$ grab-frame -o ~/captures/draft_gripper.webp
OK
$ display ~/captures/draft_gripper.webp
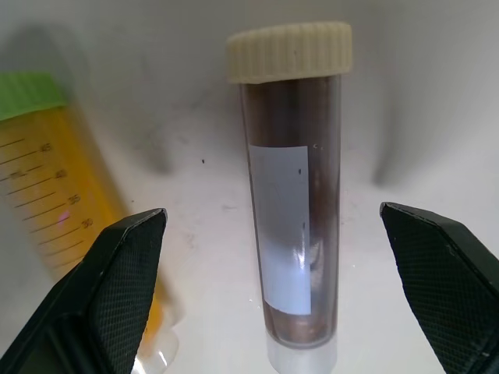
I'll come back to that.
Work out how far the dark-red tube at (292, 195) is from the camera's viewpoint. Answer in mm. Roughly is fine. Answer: About 87mm.
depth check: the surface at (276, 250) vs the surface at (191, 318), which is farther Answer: The surface at (191, 318).
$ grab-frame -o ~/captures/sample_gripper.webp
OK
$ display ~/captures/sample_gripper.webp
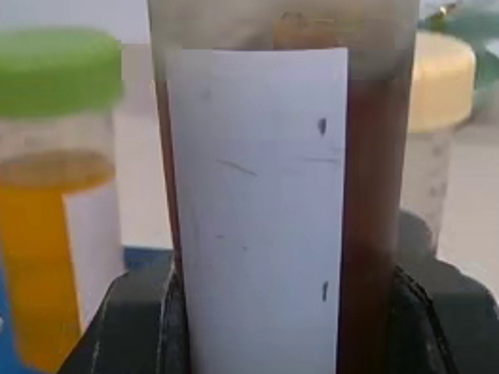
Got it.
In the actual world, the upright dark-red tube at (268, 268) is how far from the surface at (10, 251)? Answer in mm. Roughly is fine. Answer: About 116mm.
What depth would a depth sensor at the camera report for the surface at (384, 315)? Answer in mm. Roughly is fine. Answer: About 83mm.
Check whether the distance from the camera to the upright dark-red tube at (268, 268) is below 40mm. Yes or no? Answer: No.
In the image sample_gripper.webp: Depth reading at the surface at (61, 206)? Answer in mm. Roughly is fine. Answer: About 170mm.
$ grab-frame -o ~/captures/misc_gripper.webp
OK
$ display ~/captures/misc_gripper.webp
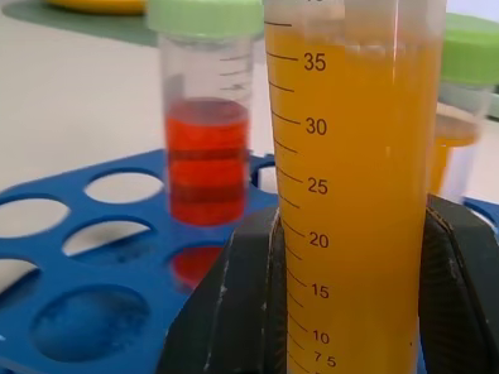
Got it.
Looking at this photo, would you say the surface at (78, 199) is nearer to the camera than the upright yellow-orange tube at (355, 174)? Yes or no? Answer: No.
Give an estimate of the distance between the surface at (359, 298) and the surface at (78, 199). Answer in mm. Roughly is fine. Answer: About 141mm.
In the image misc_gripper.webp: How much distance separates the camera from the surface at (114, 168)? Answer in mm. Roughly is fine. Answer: About 217mm.
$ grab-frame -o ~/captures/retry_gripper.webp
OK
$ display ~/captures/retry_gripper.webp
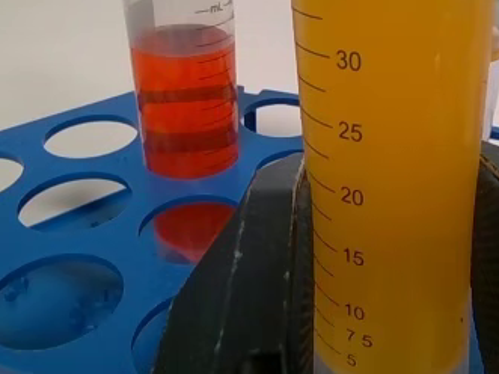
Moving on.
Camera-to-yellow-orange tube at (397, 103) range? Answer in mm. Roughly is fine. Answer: About 73mm.
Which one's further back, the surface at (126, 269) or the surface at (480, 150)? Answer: The surface at (126, 269).
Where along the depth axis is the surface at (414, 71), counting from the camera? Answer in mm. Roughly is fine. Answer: About 71mm.
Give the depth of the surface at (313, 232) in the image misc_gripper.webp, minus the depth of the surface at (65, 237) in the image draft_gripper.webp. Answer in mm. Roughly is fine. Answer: -25mm.
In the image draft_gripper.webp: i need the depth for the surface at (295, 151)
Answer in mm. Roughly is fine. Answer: About 83mm.
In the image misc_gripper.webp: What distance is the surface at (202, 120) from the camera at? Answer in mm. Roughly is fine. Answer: About 168mm.
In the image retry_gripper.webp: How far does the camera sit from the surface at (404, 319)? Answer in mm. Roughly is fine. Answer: About 88mm.
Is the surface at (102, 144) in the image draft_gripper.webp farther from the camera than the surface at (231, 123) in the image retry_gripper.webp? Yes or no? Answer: No.
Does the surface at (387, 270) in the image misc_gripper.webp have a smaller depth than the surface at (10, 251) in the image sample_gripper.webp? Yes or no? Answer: Yes.
